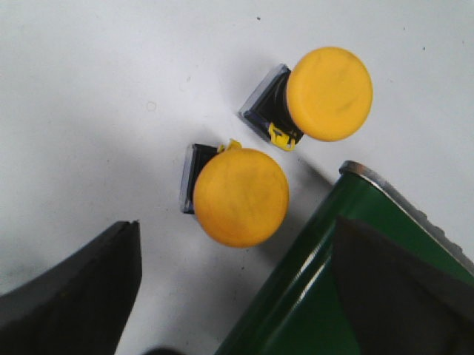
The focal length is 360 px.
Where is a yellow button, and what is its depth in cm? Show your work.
Pixel: (329, 92)
Endpoints: (329, 47), (329, 140)
Span in pixels = 140 - 47 = 93 px
Real span ~ 3.8 cm
Distance = focal length * real span / span in pixels = 360 * 3.8 / 93 = 14.7 cm
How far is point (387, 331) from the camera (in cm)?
8.7
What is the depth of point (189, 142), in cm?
20.8
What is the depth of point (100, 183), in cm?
19.6
